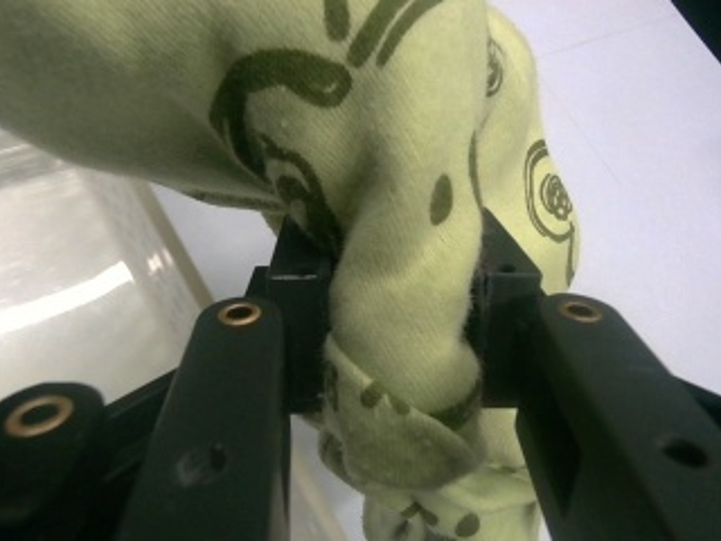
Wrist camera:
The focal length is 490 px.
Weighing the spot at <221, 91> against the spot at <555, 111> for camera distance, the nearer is the spot at <221, 91>.
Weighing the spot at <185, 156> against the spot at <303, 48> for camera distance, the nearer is the spot at <303, 48>.
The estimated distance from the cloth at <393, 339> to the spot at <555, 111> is 15.8 inches.
